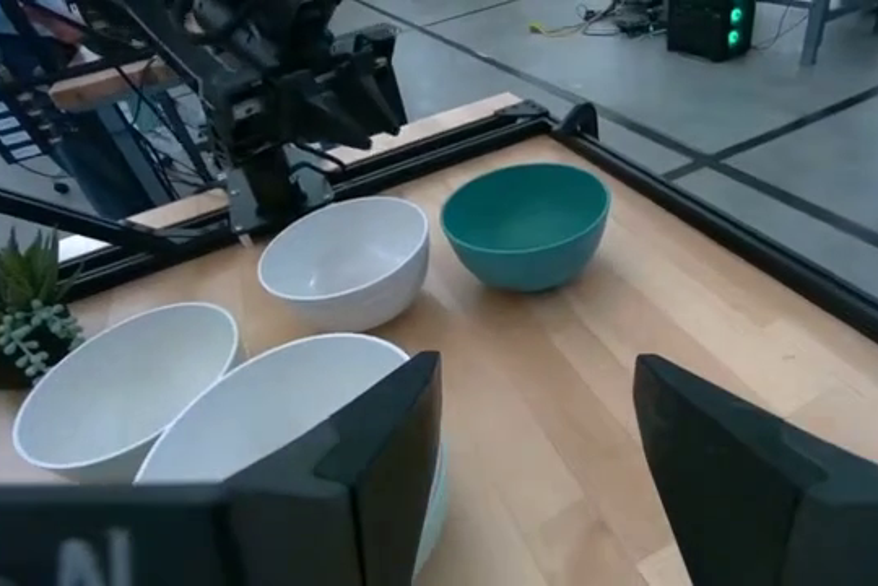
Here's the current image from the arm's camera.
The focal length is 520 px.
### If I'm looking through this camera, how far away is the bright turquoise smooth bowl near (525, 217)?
approx. 53.7 centimeters

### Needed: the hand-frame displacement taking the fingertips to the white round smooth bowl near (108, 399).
left: 31.0 centimeters / down: 16.3 centimeters / forward: 24.9 centimeters

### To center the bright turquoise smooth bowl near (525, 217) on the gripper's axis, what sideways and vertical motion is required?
right: 2.1 centimeters / down: 6.1 centimeters

